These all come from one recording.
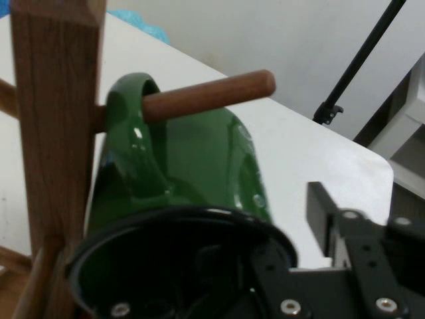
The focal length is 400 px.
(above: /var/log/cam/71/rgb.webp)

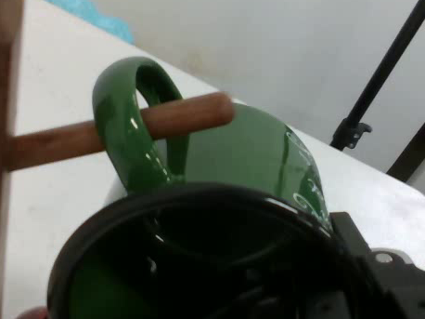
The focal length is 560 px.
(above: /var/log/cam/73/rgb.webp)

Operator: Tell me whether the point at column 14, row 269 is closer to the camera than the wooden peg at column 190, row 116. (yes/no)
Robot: no
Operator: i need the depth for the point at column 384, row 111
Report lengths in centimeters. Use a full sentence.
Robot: From the look of it, the point at column 384, row 111 is 103.3 centimetres from the camera.
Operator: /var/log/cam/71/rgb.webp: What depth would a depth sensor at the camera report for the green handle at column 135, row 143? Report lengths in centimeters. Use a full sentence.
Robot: The camera sees the green handle at column 135, row 143 at a depth of 13.3 centimetres.
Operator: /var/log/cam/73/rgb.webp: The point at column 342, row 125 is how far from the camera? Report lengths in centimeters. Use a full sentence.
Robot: Looking through the camera, the point at column 342, row 125 is about 79.5 centimetres away.
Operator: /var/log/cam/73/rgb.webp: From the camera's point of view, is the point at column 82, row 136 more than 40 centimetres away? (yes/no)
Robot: no
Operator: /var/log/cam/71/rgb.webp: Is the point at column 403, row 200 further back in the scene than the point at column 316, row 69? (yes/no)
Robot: yes
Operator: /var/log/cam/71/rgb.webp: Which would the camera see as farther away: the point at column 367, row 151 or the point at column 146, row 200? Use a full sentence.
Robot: Comparing the point at column 146, row 200 and the point at column 367, row 151, the more distant object is the point at column 367, row 151.
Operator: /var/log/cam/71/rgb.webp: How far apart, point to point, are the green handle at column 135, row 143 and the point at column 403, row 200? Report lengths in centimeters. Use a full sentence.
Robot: The 3D distance between the green handle at column 135, row 143 and the point at column 403, row 200 comes to 141.2 centimetres.
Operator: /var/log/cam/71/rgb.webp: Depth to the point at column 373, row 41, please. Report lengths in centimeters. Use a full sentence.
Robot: The point at column 373, row 41 lies at roughly 66.1 centimetres from the camera.
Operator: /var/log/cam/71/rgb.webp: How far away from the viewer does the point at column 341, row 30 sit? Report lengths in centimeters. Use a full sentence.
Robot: The z-distance from the camera to the point at column 341, row 30 is 90.0 centimetres.
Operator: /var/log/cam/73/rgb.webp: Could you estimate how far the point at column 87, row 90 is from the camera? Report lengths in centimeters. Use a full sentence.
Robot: Looking through the camera, the point at column 87, row 90 is about 58.2 centimetres away.
